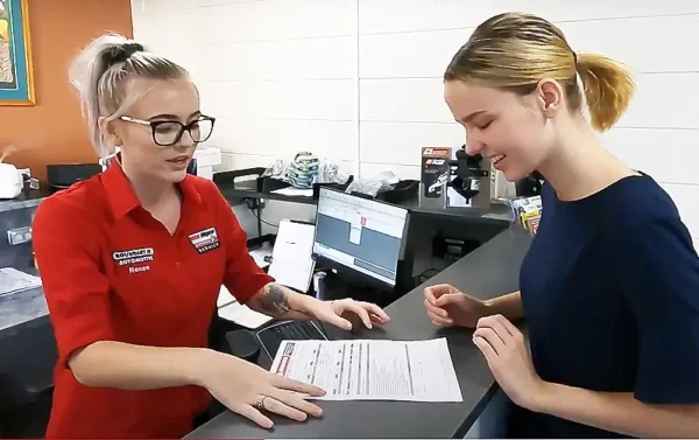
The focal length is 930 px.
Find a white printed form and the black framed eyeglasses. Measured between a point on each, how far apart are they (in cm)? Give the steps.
White printed form: pixel (373, 370), depth ≈ 141.2 cm
Black framed eyeglasses: pixel (176, 130), depth ≈ 154.0 cm
Offset in the image plane ≈ 49.3 cm
Depth offset = 154.0 - 141.2 = 12.8 cm
Total distance = √(offset in the image plane² + depth offset²) = √(49.3² + 12.8²) = 50.9 cm
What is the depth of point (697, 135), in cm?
222.6
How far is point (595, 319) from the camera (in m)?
1.274
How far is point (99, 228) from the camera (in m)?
1.512
